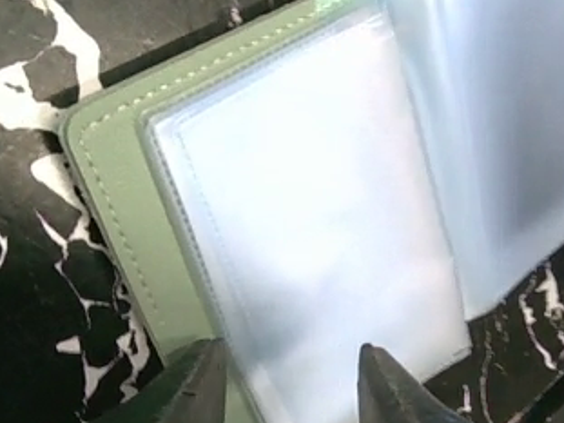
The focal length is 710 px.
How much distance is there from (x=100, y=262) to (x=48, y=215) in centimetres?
1.4

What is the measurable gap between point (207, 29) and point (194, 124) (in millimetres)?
19

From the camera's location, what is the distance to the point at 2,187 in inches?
4.88

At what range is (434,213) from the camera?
0.591ft

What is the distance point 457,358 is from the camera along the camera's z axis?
211 mm

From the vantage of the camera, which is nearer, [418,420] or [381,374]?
[418,420]

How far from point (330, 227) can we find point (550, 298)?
11.7 cm

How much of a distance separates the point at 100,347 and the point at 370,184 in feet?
0.23

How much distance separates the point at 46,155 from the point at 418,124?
8.7 centimetres

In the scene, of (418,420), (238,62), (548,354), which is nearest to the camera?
(418,420)

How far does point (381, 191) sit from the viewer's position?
16.7cm

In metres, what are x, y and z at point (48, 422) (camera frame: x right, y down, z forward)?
(-0.046, 0.041, 0.138)

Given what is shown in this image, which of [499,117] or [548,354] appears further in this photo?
[548,354]

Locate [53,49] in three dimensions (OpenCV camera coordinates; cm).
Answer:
(-3.9, -2.7, 12.4)

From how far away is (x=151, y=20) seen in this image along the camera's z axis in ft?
0.44

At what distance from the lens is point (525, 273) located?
21.1cm

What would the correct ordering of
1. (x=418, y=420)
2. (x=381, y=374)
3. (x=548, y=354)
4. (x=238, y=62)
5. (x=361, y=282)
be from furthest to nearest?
(x=548, y=354) > (x=361, y=282) > (x=238, y=62) > (x=381, y=374) > (x=418, y=420)

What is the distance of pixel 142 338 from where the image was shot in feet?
0.48

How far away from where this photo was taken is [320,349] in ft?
0.54

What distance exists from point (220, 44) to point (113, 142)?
0.093 feet

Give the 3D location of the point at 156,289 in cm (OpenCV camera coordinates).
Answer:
(-2.5, 1.6, 14.1)

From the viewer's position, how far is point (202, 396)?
0.396 feet

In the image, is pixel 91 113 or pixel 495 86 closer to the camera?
pixel 91 113
